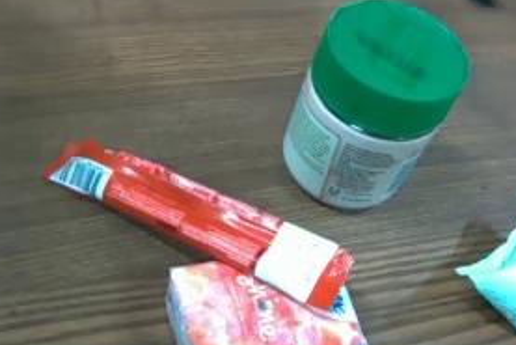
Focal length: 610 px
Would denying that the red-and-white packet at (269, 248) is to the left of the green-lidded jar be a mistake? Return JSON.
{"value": "yes"}
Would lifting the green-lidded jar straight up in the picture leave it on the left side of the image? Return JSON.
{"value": "no"}
